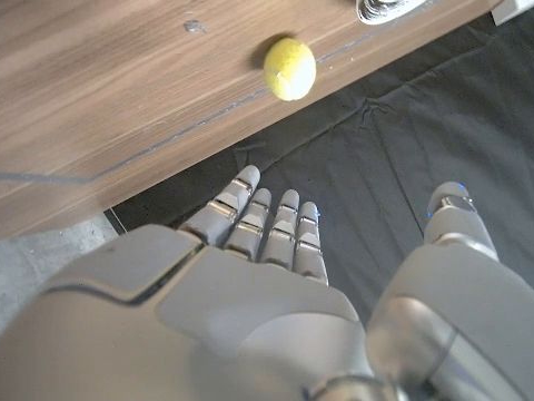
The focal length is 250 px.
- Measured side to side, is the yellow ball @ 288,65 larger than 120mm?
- no
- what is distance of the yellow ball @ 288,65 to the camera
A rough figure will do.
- 287mm
